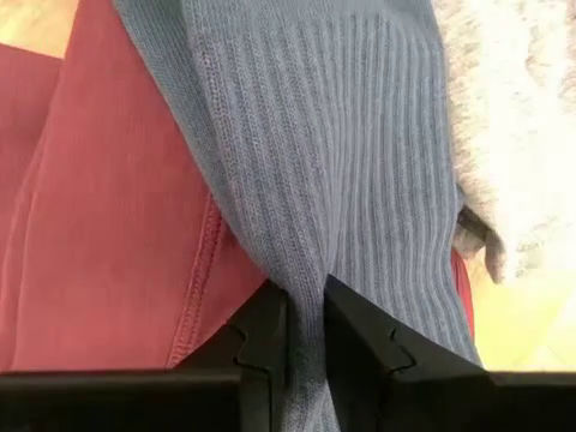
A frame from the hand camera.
<question>If you cut the photo in half but wanted to keep the part of the maroon cloth located at (x=79, y=252), which half would you throw away, left or right?</question>
<answer>right</answer>
<question>Where would you grab the maroon cloth located at (x=79, y=252), its left or right side, to pull it out toward the nearest side edge of the image?</question>
<answer>left</answer>
